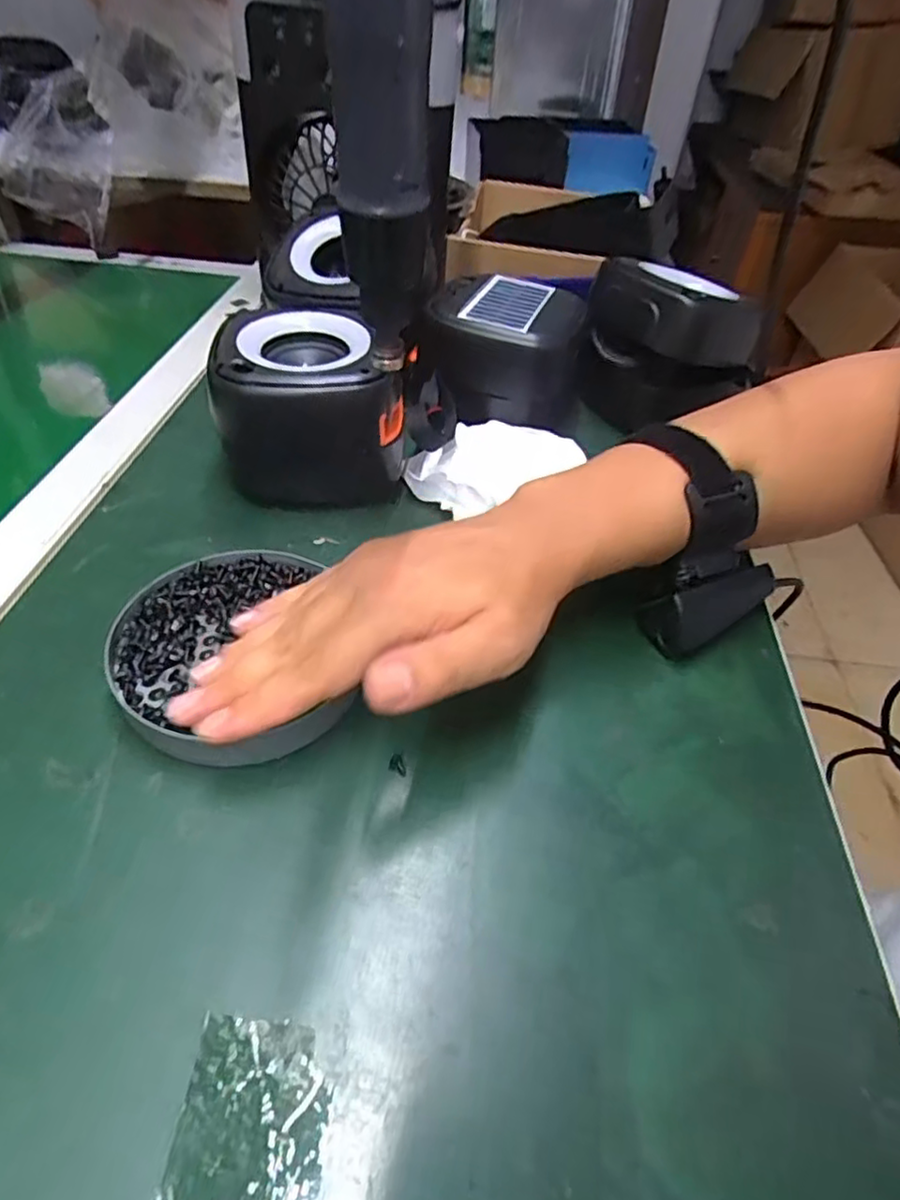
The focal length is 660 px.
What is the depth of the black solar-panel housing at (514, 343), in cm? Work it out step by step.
Edge pixels: (421, 344), (582, 344)
True size ≈ 11.4 cm
Size in pixels = 582 − 421 = 161 px
Depth = focal length × true size ÷ size in pixels = 660 × 11.4 ÷ 161 = 46.7 cm
